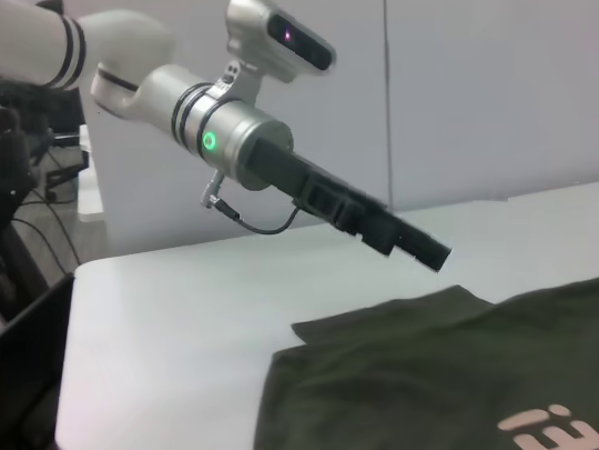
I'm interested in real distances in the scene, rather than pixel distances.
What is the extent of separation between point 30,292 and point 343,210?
1.526 m

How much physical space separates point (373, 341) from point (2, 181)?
1.186m

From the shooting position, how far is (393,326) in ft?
2.037

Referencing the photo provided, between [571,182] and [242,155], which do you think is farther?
[571,182]

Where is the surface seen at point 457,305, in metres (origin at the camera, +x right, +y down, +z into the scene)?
(0.154, 0.078, 0.654)

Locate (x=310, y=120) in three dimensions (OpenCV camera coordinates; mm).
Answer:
(14, -140, 906)

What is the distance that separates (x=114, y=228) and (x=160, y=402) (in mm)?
401

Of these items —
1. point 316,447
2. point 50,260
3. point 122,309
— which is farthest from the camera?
point 50,260

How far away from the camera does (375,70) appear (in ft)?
2.978

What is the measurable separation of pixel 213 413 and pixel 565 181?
726 mm

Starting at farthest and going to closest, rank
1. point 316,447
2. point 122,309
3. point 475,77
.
point 475,77
point 122,309
point 316,447

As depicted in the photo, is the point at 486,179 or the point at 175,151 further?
the point at 486,179

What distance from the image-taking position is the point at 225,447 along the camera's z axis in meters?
0.481

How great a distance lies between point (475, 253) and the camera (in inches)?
30.59

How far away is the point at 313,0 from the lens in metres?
0.860

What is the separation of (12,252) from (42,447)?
1.098 metres

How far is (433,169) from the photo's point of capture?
0.973 metres

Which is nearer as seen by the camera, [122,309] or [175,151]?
[122,309]

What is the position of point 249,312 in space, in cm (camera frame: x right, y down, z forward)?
(-5.1, 8.9, 68.1)

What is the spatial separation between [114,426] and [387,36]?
0.612 meters

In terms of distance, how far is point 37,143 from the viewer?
1.822 metres

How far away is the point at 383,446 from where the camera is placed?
1.507ft

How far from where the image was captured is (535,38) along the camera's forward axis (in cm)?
95.0
